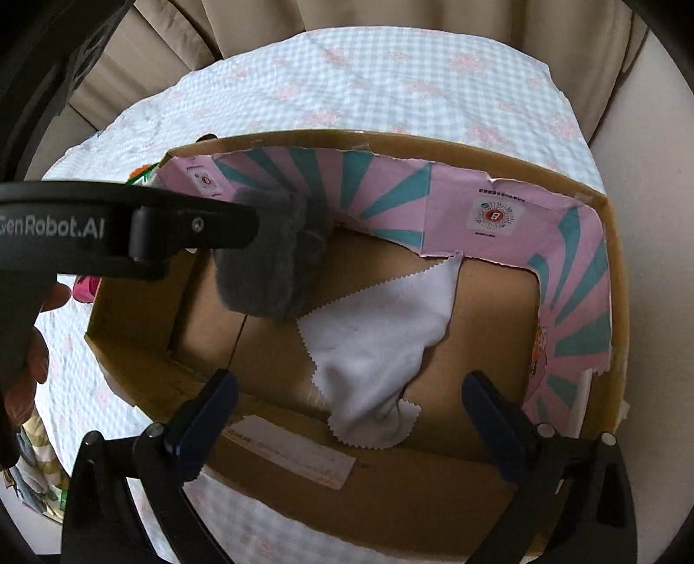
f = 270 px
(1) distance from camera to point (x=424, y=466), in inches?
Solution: 4.6
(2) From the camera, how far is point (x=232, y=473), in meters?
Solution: 0.078
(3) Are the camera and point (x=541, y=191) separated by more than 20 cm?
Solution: no
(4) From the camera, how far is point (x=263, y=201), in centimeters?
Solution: 15.2
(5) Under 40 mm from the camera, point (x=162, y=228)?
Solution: no
